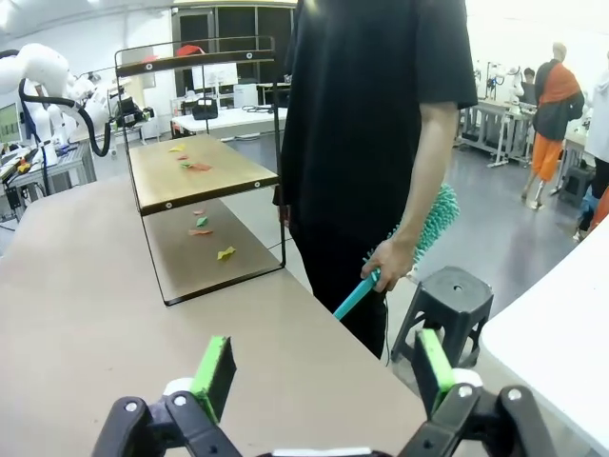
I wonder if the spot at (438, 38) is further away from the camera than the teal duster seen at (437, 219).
No.

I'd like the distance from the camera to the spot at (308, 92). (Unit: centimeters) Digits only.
68.3

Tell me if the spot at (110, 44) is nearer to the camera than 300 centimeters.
No.

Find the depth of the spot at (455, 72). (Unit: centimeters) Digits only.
50.1

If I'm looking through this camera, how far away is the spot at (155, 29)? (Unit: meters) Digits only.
5.158

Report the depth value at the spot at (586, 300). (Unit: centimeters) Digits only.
45.3

